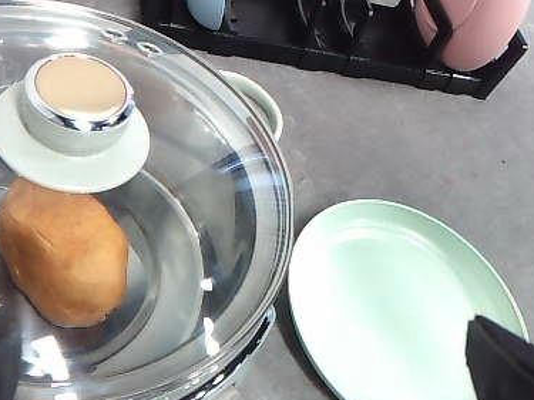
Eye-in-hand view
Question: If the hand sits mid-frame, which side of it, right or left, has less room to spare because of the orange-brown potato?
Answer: left

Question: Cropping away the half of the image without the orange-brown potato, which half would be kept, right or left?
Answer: left

